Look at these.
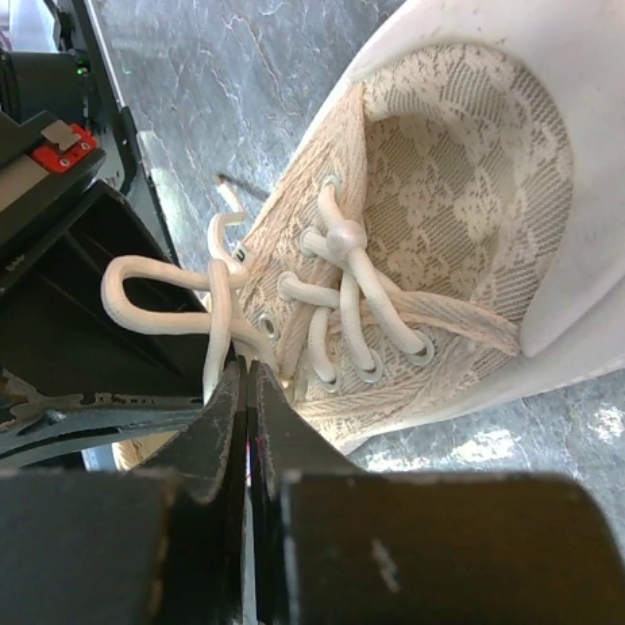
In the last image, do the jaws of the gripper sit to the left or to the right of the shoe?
left
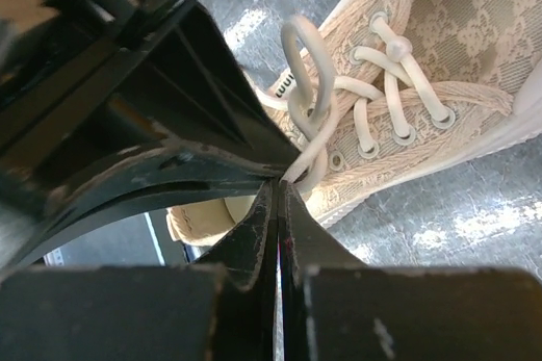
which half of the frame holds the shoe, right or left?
right
